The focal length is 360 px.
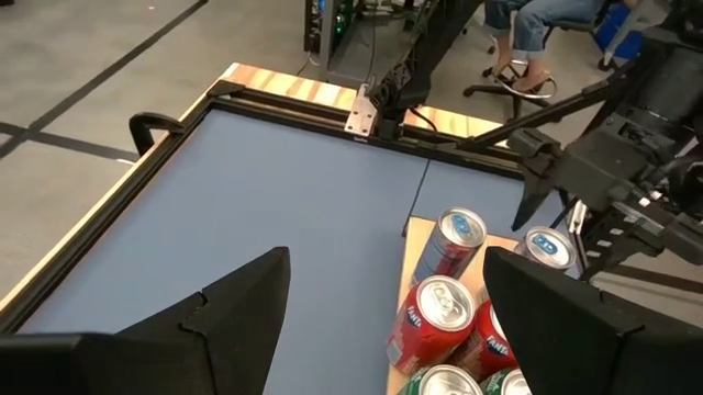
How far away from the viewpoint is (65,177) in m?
1.526

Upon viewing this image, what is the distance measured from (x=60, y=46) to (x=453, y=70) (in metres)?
2.624

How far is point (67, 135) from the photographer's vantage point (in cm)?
168.8

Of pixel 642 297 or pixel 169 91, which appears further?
pixel 169 91

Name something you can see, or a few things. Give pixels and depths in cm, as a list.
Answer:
- seated person (527, 34): 208.2 cm

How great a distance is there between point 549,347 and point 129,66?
2651 mm

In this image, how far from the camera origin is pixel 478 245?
14.47 inches

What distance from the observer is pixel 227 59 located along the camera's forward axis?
2.375 metres

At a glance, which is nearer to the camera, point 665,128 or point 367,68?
point 665,128

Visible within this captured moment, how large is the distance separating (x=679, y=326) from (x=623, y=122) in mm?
309

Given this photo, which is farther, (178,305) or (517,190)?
(517,190)

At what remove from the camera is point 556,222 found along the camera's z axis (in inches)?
22.38

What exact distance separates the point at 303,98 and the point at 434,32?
352 mm

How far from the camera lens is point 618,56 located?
3094 mm

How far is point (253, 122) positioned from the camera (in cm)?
74.0

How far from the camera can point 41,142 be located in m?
1.638

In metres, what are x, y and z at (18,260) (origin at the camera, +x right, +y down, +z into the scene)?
(-1.199, 0.211, 1.254)

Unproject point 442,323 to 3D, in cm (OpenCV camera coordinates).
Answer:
(7.8, 10.8, 31.5)
